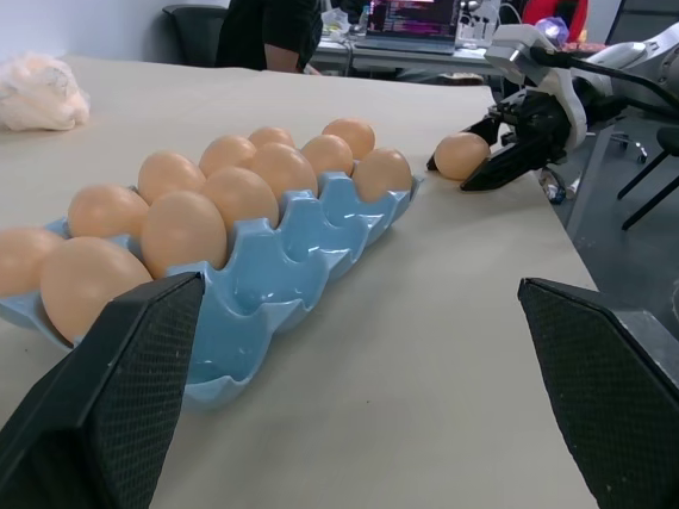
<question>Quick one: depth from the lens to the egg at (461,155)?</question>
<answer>about 15.4 in</answer>
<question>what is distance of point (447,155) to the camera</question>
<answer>about 15.6 in</answer>
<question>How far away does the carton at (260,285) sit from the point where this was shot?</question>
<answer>about 8.3 in</answer>
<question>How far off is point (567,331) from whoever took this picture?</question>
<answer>about 3.4 in</answer>
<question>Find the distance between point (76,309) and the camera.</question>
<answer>about 6.6 in</answer>
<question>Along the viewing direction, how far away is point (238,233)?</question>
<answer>about 8.5 in</answer>
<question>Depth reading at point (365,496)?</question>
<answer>about 5.7 in</answer>
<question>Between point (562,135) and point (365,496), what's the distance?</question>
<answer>about 13.3 in</answer>
